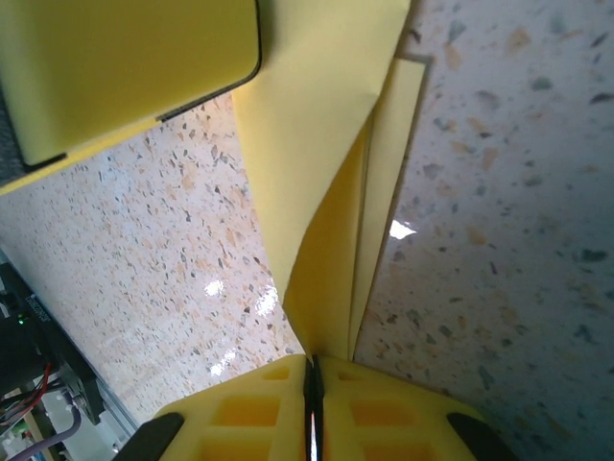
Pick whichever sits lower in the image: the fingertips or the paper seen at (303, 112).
the fingertips
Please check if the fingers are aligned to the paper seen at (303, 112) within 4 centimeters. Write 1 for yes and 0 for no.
0
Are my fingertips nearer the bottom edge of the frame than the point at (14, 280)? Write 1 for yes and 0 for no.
1
